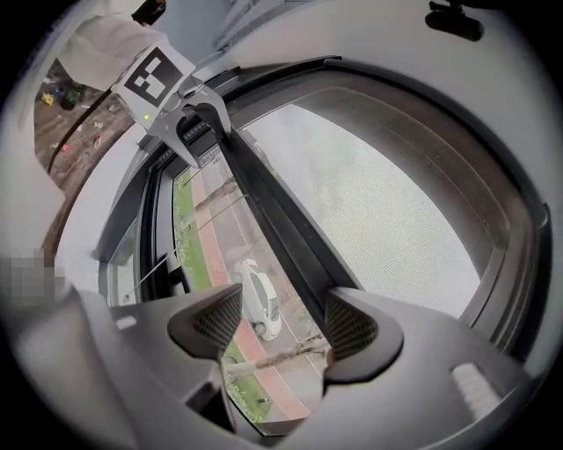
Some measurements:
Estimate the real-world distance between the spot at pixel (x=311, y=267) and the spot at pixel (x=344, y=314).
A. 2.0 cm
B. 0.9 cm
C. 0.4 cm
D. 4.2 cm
D.

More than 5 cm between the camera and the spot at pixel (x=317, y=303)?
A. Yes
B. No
A.

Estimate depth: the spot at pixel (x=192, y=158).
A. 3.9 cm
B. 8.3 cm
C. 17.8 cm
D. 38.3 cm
C.

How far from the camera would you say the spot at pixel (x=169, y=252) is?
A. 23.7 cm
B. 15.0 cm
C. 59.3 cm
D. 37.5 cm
A.

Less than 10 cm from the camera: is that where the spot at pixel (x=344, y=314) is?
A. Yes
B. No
A.

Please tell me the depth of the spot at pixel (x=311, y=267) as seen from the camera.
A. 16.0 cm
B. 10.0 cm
B.

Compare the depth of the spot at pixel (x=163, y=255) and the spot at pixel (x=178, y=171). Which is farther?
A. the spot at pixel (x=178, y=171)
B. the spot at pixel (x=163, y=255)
A.

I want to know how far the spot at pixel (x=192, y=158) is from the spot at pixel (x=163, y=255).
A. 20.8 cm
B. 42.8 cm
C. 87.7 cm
A.

